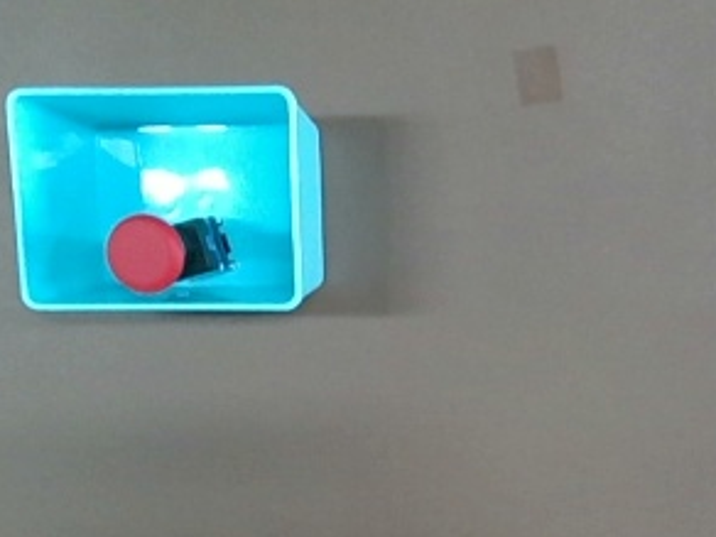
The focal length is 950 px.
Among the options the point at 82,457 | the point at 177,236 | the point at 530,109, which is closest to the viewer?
the point at 177,236

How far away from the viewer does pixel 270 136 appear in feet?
1.837

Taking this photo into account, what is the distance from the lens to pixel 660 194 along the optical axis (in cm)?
51.4

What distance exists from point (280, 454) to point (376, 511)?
65 mm

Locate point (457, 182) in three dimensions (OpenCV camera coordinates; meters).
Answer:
(0.056, -0.047, 0.538)

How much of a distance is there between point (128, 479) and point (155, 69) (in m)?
0.234

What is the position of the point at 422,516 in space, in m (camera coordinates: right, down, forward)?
(0.037, 0.144, 0.545)

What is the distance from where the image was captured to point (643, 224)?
516mm

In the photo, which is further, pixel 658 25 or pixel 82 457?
pixel 82 457

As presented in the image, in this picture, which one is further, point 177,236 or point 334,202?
point 334,202

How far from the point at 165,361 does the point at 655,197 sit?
0.295 m

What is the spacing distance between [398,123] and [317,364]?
14.2 cm

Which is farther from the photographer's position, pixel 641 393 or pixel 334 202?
pixel 334 202

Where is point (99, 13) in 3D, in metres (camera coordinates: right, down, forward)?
(-0.138, -0.137, 0.580)

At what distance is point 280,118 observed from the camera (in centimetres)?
54.2

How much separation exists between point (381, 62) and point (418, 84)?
23 mm

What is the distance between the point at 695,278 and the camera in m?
0.510

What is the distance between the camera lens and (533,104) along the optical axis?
1.735 feet

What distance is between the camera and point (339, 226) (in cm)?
55.3

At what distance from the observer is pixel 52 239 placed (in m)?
0.536

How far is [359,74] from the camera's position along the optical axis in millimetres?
549

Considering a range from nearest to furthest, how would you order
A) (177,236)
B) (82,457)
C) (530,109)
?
(177,236) < (530,109) < (82,457)

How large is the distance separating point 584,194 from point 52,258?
284mm
